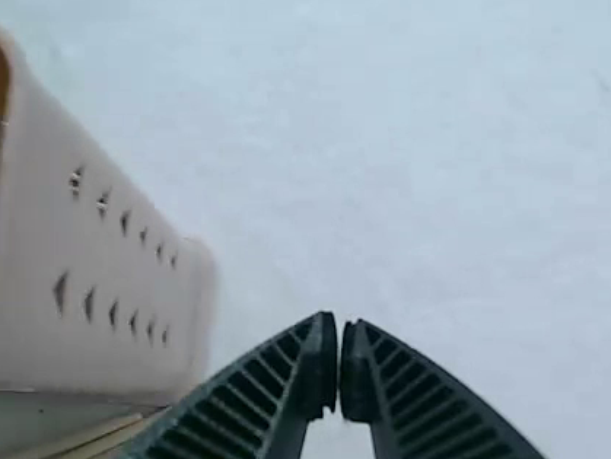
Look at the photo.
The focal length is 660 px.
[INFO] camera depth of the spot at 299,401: 12.0 cm
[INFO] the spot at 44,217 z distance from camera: 14.6 cm
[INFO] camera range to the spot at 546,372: 26.5 cm
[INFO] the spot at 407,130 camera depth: 30.3 cm
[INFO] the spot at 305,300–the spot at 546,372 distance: 10.5 cm
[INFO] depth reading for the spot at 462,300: 27.8 cm
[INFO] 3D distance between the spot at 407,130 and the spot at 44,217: 19.3 cm
